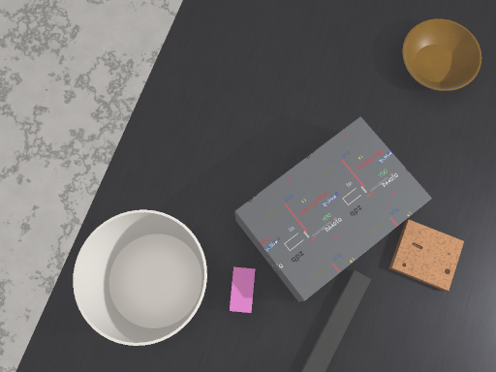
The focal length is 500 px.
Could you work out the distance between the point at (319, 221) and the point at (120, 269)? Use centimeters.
32.7
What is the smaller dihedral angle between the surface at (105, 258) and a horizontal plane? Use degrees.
83
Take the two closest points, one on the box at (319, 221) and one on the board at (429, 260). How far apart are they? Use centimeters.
0.7
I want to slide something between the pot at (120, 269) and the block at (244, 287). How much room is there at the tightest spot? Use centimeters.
4.2
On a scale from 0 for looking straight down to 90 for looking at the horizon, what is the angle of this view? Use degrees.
13
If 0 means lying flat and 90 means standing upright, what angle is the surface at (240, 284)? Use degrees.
0
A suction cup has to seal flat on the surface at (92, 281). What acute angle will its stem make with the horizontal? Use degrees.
7
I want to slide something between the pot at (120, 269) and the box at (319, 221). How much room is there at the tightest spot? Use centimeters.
7.3
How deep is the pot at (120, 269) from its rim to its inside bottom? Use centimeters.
11.9
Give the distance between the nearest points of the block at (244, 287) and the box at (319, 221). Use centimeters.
2.5
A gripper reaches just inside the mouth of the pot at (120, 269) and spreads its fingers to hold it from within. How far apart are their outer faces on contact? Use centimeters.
17.6
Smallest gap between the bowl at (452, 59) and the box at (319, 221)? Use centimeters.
14.0
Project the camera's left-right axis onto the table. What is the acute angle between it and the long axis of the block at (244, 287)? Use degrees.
85
